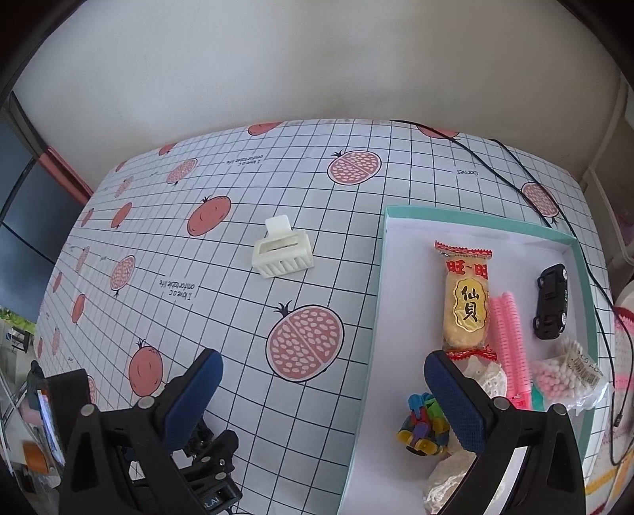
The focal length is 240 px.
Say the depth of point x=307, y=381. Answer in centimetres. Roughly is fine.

~19 cm

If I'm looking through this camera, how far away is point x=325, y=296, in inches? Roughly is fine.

~9 in

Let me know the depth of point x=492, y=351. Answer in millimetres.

~149 mm

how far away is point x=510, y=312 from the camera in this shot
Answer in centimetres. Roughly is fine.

~15 cm

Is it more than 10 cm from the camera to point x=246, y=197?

yes

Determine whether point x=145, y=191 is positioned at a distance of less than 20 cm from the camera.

no

